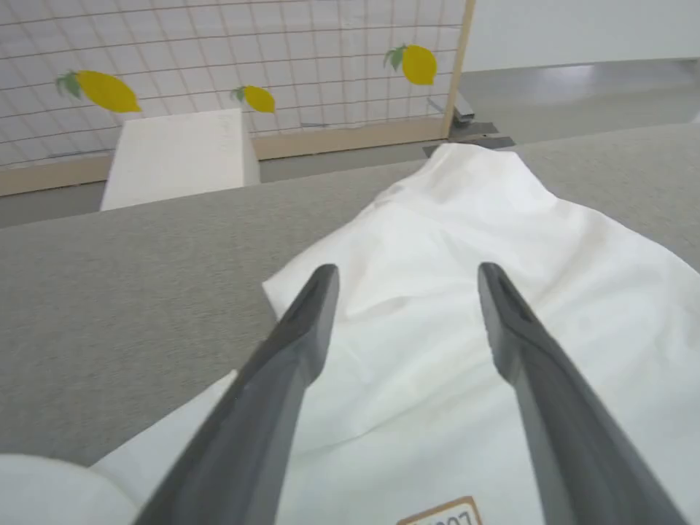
Give the range difference of the surface at 284,25 relative to the surface at 321,192. (Unit: millimeters) A rough figure will do. Answer: About 320 millimetres
Work out how far the garment seen at 585,291 is from the camera's viewpoint. (Unit: millimeters) A rough figure will do. Answer: About 228 millimetres
The surface at 75,340 or the surface at 344,369, farther from camera? Answer: The surface at 75,340
How far is the garment seen at 585,291 from the surface at 157,78? (Unit: millimeters) A rough figure will do. Answer: About 753 millimetres
camera to the surface at 352,297 longer than camera to the surface at 157,78? Return a boolean. Answer: False
Please estimate how far the surface at 352,297 lies from the surface at 75,340. (Unit: millimeters) A rough figure will do. Answer: About 167 millimetres
Let me know the depth of the surface at 659,95. (Unit: millimeters) A rough figure will do. Answer: About 1017 millimetres
